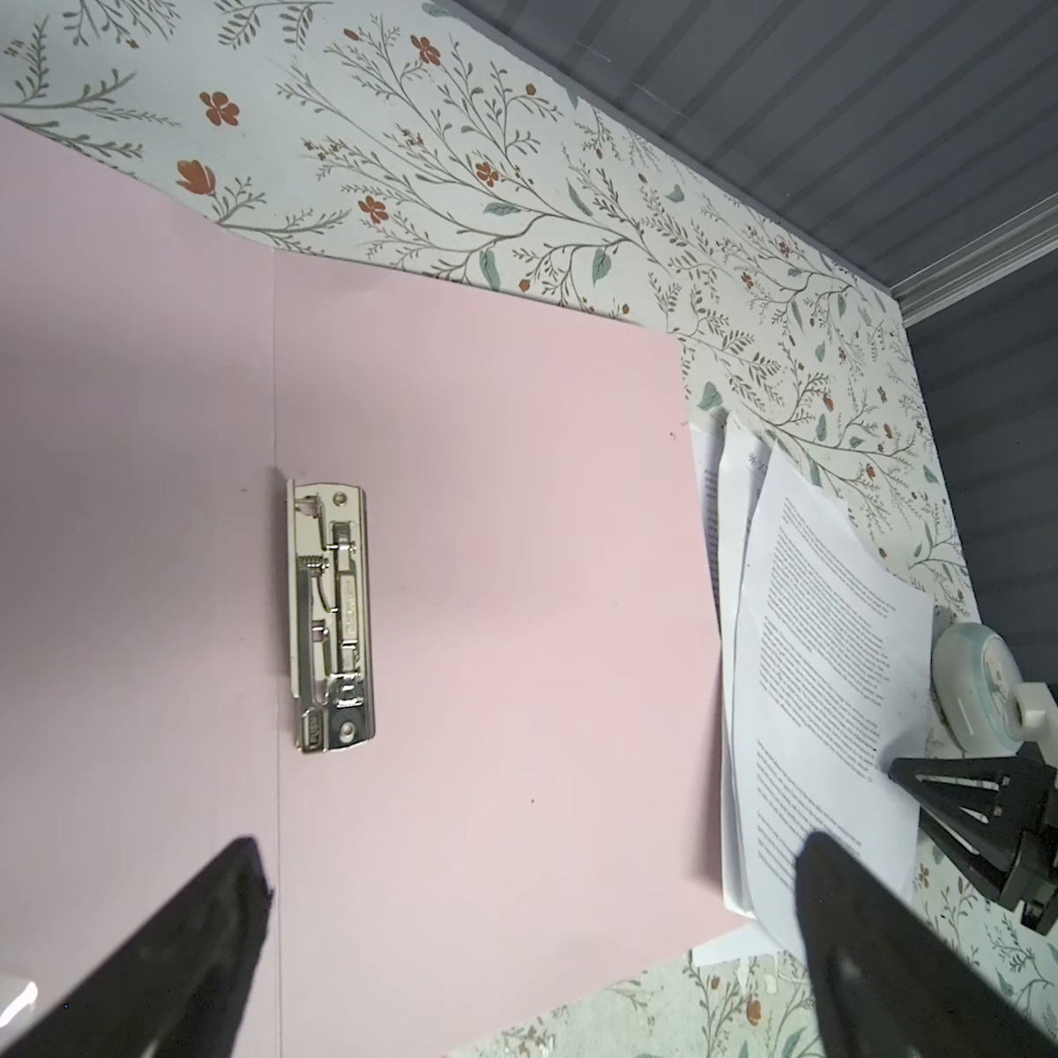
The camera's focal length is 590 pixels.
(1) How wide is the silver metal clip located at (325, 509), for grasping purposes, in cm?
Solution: Around 3.0 centimeters.
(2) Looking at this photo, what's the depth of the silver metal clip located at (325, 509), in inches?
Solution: Around 9.6 inches.
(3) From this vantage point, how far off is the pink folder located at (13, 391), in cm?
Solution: Around 19.8 centimeters.
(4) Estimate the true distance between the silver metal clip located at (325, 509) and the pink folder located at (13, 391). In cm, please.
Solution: Around 10.6 centimeters.
